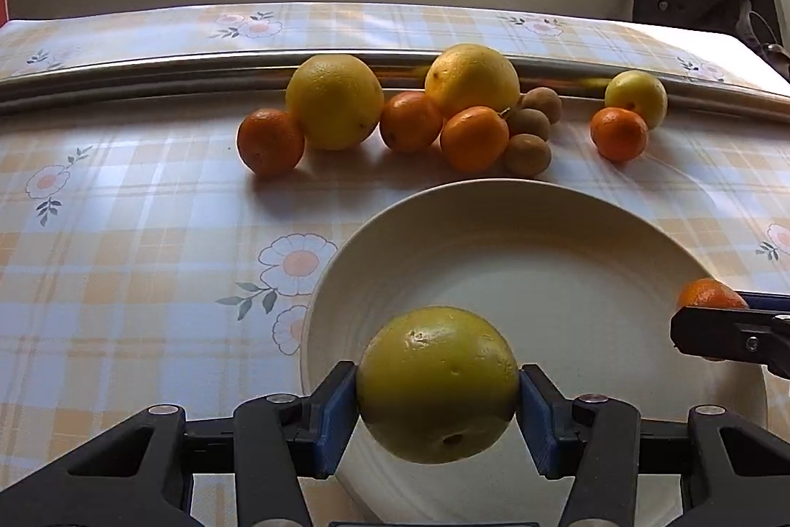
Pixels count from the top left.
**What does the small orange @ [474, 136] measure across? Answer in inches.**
1.6 inches.

